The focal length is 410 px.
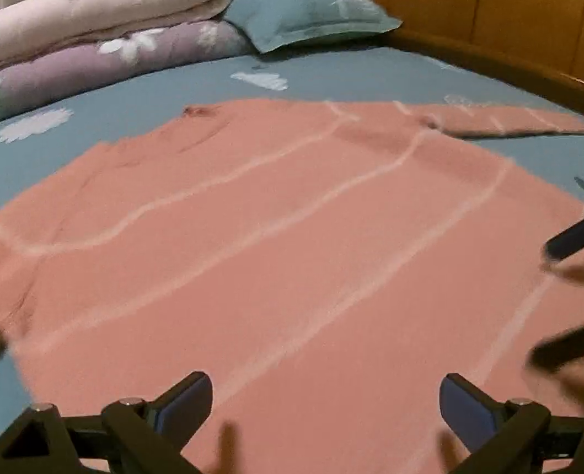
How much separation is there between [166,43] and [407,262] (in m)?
0.743

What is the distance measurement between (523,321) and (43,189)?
1.344 feet

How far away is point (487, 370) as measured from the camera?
7.38 inches

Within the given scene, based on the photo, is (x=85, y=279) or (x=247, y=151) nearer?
(x=85, y=279)

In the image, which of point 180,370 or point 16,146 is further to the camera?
point 16,146

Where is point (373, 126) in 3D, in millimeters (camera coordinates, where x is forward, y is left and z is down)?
(449, -90, -126)

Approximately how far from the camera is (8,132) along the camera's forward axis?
53.3cm

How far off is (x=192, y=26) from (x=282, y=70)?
27.1 centimetres

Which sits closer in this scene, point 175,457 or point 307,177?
point 175,457

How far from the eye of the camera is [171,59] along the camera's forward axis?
78.4 cm

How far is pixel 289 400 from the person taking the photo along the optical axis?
0.177 m

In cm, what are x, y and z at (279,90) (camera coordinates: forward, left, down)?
(61.5, 2.2, -23.0)

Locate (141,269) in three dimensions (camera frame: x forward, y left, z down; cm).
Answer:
(25.5, 9.8, 1.9)

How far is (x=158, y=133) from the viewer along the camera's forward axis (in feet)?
1.448

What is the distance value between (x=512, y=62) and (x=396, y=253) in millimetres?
772

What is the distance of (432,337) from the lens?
20.8cm

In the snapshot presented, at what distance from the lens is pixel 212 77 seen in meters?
0.689

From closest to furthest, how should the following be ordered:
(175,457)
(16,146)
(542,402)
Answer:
1. (175,457)
2. (542,402)
3. (16,146)

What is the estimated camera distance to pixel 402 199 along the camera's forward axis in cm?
32.7

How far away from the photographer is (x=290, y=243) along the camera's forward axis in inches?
10.90

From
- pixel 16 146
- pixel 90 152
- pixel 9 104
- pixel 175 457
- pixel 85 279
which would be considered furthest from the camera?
pixel 9 104

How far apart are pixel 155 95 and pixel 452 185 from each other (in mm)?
485

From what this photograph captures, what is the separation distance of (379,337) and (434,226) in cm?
12.2
